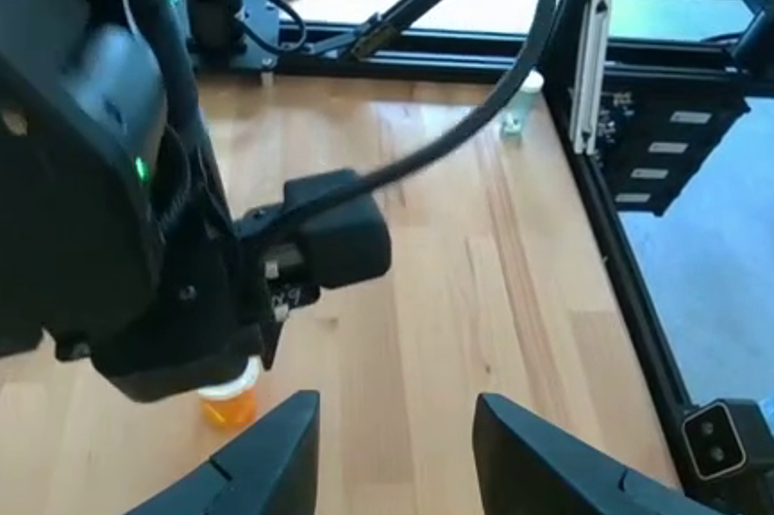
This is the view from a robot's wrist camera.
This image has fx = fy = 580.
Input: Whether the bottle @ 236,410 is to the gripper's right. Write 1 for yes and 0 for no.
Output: 0
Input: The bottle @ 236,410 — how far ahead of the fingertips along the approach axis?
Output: 9.8 inches.
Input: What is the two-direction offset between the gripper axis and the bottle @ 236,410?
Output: Left 3.3 inches, down 5.3 inches.
